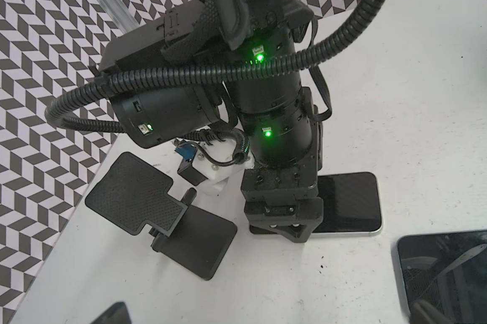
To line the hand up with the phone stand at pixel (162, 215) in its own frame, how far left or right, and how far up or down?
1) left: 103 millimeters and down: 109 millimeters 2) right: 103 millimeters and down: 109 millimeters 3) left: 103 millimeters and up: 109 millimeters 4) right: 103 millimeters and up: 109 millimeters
1)

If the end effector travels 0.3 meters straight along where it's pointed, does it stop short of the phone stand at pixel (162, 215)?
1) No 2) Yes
1)

